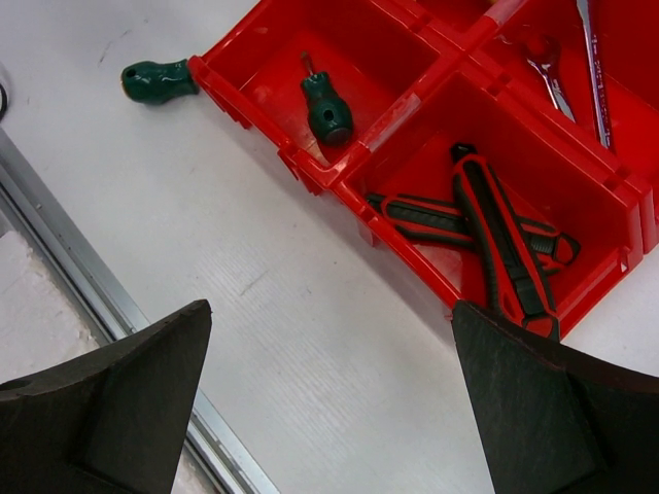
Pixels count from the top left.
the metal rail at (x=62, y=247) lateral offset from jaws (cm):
23.5 left
